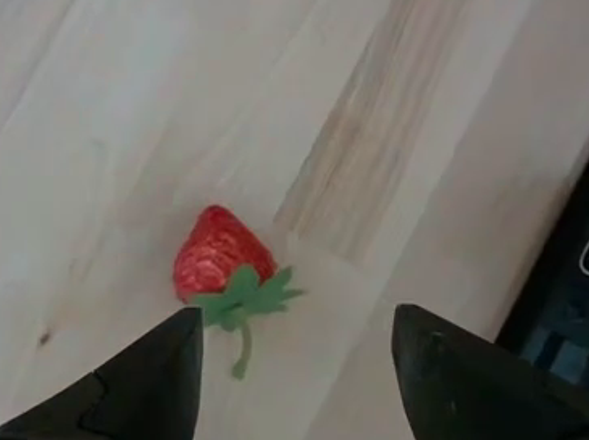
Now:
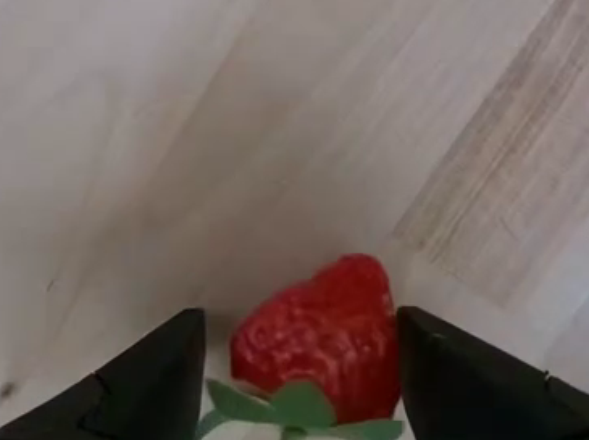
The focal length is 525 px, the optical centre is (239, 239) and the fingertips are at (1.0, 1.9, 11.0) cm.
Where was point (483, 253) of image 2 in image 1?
[331, 229]
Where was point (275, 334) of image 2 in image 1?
[201, 261]
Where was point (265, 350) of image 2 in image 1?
[197, 272]
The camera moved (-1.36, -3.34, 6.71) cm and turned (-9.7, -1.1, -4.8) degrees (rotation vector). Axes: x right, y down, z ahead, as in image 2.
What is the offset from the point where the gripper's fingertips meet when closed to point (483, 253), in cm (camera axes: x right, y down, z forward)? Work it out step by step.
In image 1: (331, 229)
Lens distortion: small
With the camera's turn undone = (331, 229) rotated by (9.7, 1.1, 4.8) degrees = (347, 147)
Shift in x = 347 − 483 = -136 px
Pixels from centre = 347 − 239 = 108 px
Depth = (focal length × move right − pixels from centre × move ahead) ÷ shift = (525 × (-1.36) − 108 × 6.71) ÷ (-136) = (-714 − 724.68) ÷ (-136) = -1438.68 ÷ (-136) = 10.6 cm
Right of the camera = (x − centre x) × depth ÷ focal length = (483 − 239) × 10.6 ÷ 525 = 4.9 cm
Down from the camera = (y − centre y) × depth ÷ focal length = (253 − 239) × 10.6 ÷ 525 = 0.3 cm
From the fingertips = (right, down, depth) − fingertips = (4.9, 0.3, 10.6) − (1.0, 1.9, 11.0) = (3.9, -1.6, -0.4) cm
Would closing now pinch that exact spot? maybe
